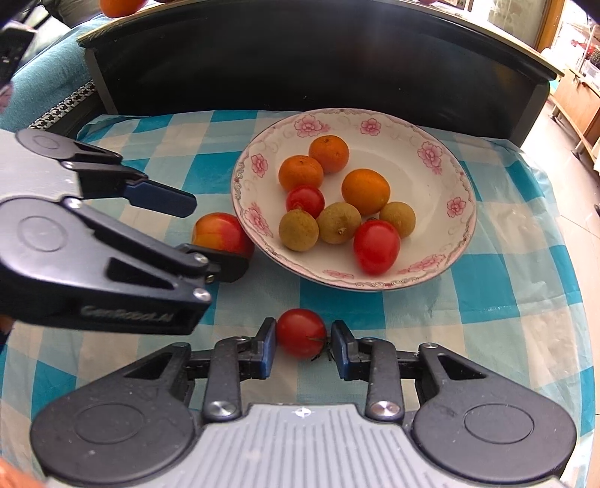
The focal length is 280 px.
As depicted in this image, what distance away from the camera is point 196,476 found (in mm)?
34

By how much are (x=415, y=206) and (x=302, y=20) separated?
0.204 metres

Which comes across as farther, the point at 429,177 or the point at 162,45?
the point at 162,45

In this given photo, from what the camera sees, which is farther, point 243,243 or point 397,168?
point 397,168

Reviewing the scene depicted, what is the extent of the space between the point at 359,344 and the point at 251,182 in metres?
0.141

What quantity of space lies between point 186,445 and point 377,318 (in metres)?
0.145

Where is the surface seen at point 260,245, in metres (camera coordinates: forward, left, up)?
(0.157, 0.024, 0.009)

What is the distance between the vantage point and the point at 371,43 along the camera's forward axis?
200 millimetres

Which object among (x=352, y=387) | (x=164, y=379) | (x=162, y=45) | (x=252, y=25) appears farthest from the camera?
(x=162, y=45)

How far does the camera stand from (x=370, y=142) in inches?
9.14

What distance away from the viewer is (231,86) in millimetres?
262

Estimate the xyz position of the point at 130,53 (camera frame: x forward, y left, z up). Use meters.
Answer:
(0.245, 0.234, 0.280)

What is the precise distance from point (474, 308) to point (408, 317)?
0.169 ft

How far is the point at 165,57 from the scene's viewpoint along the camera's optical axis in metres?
0.242

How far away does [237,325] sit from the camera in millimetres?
169

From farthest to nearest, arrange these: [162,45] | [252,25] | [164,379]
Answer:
[162,45]
[252,25]
[164,379]

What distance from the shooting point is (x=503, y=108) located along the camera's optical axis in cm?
21.2

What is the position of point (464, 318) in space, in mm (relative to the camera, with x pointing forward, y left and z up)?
(164, -109, -39)

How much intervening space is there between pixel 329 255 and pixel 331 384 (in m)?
0.080

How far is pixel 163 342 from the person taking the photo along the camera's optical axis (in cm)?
16.2

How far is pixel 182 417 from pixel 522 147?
0.386 meters

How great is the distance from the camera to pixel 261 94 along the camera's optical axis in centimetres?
26.8
